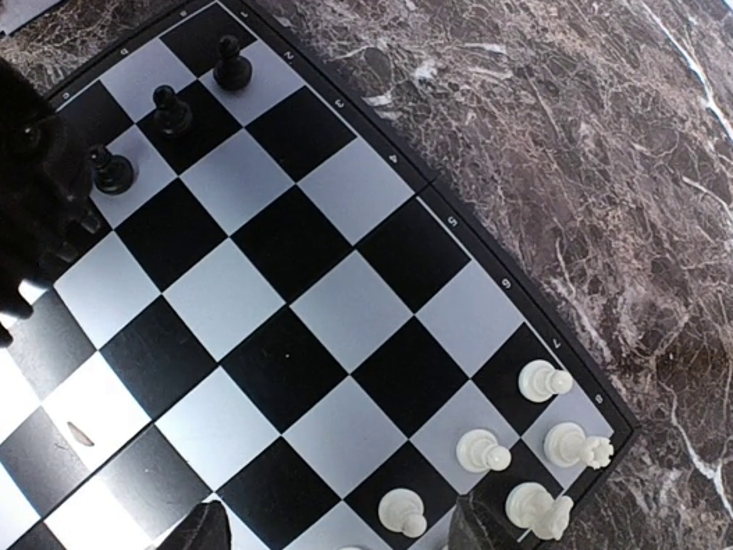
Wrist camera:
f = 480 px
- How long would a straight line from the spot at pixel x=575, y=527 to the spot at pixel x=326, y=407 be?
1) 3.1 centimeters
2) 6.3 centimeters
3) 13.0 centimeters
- 3)
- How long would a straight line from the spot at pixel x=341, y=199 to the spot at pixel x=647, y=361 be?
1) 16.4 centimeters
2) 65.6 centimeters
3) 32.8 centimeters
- 1)
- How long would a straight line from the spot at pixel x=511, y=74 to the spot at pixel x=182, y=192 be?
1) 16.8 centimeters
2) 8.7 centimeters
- 1)
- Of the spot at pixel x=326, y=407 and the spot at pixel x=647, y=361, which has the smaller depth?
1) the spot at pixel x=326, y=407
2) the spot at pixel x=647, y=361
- 1)
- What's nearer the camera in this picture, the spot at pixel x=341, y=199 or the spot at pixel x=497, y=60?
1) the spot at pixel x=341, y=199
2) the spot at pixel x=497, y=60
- 1)
